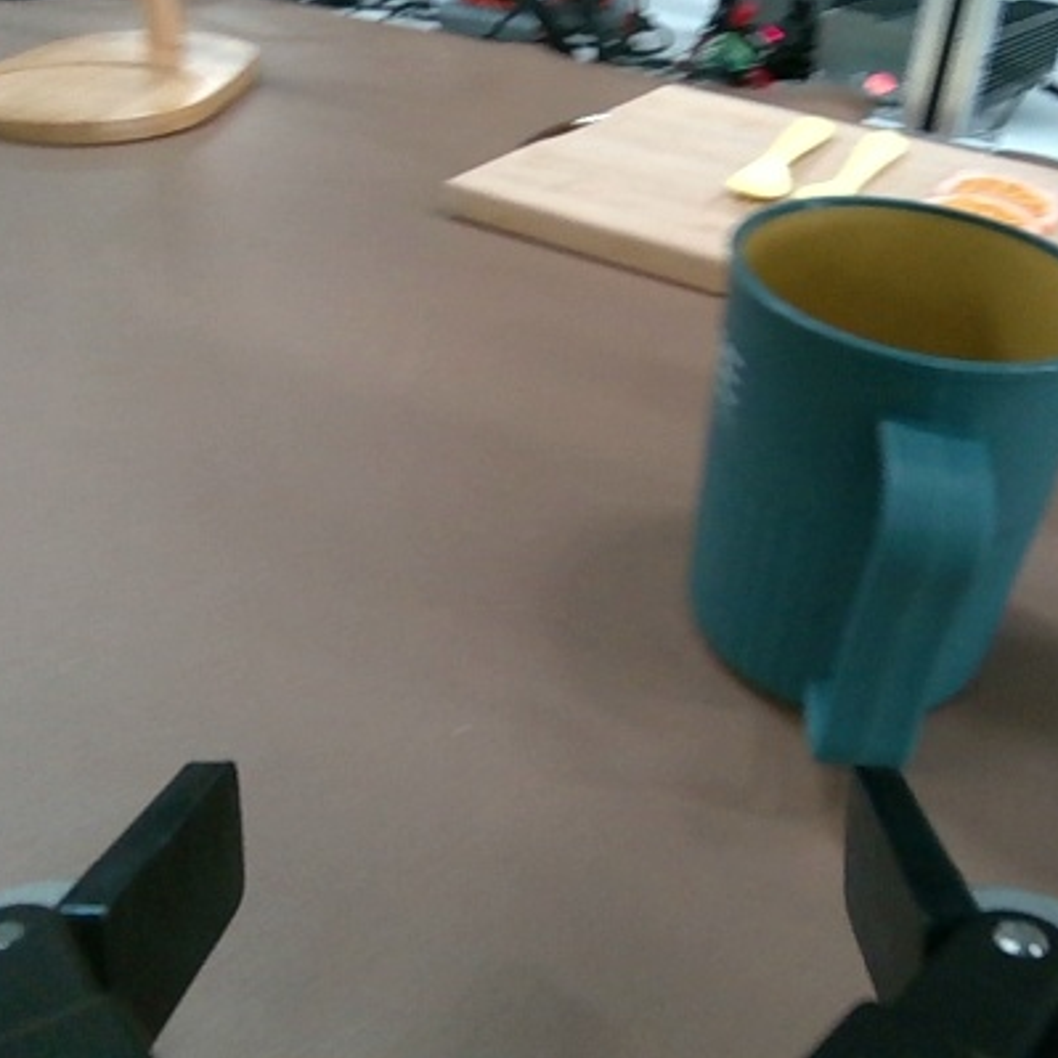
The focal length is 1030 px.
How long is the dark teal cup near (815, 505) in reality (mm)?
120 mm
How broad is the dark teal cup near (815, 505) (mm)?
73 mm
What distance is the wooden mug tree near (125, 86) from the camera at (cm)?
57.7 cm
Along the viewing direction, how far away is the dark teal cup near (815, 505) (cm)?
20.8 cm
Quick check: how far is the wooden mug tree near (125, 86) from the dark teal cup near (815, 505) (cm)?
52.9 cm
